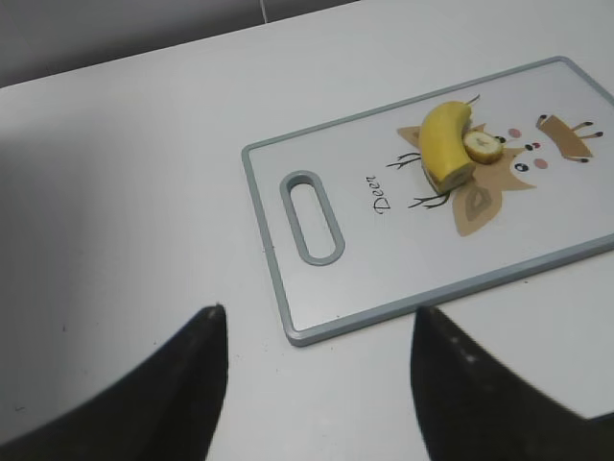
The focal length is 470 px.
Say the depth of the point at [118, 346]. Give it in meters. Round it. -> 0.36 m or so.
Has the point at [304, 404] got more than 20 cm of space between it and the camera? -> Yes.
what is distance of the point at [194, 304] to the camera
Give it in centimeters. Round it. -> It's roughly 37 cm from the lens.
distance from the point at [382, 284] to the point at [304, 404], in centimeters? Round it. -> Estimated: 10 cm.
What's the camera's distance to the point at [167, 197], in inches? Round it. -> The point at [167, 197] sits about 18 in away.
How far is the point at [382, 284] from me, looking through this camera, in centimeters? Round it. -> The camera is 36 cm from the point at [382, 284].
